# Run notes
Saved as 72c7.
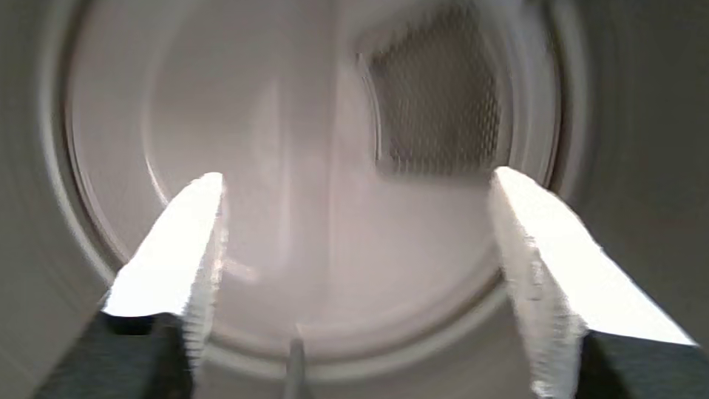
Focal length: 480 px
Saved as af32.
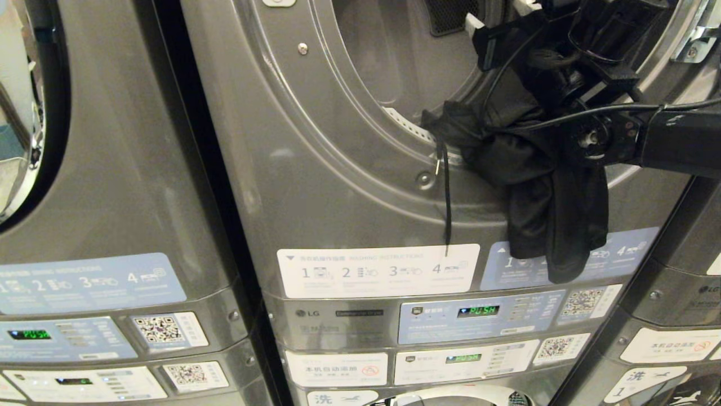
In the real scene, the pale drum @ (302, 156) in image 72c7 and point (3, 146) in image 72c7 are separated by 34.0 centimetres, point to point.
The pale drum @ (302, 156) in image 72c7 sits 62.3 centimetres from the camera.
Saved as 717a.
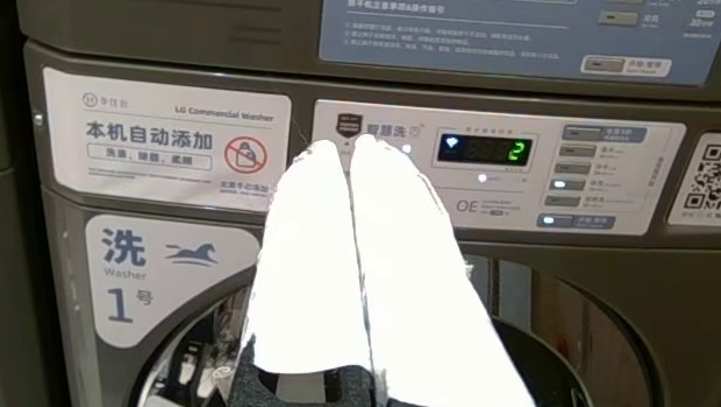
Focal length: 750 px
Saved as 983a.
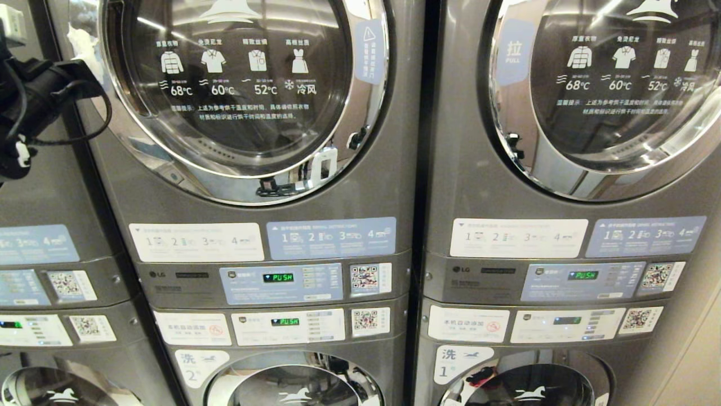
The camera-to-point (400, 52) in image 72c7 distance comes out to 59.8 centimetres.
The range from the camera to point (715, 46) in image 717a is 55.4 centimetres.
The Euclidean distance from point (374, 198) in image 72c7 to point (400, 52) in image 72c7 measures 18.3 centimetres.
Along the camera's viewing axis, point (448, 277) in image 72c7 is 62.1 centimetres out.
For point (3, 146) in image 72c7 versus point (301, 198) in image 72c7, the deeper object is point (301, 198) in image 72c7.
